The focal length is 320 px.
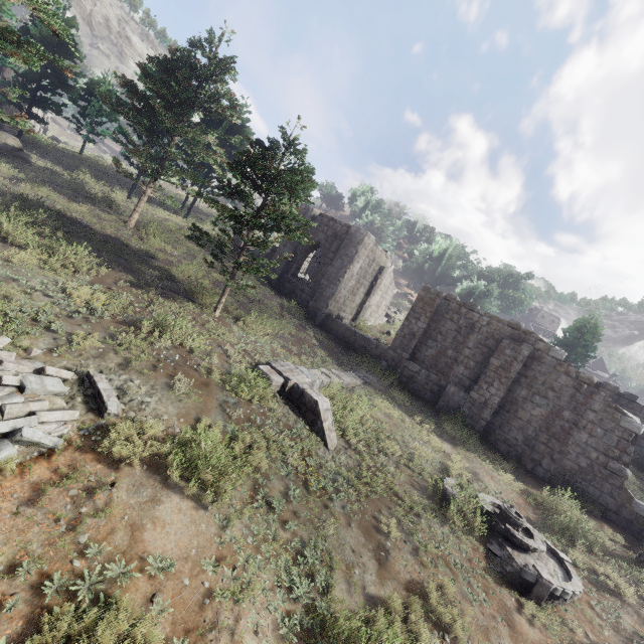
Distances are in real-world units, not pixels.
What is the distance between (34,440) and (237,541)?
3623 mm

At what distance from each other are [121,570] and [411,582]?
227 inches

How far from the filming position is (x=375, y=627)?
18.1 ft

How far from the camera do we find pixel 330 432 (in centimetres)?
1022

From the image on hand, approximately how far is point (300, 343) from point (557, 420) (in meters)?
12.5

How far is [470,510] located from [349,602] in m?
5.37

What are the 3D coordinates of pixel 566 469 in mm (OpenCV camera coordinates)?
(10894, 6581, 14375)

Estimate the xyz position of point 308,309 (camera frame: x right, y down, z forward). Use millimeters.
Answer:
(-919, -851, 21781)

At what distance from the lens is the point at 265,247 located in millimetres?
12148

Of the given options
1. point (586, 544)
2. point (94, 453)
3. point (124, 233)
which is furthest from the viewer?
point (124, 233)

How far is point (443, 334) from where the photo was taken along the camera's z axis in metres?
18.1

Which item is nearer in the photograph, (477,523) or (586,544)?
(477,523)

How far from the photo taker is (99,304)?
30.9ft

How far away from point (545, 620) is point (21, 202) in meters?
21.3

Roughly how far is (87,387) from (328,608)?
243 inches

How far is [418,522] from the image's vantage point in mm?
8594

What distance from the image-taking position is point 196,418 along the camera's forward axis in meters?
7.44

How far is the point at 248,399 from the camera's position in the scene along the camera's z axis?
920 centimetres

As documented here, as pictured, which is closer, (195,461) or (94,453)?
(94,453)

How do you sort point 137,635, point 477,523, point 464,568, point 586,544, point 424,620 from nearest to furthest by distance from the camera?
1. point 137,635
2. point 424,620
3. point 464,568
4. point 477,523
5. point 586,544

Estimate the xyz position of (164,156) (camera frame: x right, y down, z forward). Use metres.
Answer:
(-8.70, -9.14, 17.78)

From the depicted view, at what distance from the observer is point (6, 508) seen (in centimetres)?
428

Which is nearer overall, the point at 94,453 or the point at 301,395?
the point at 94,453
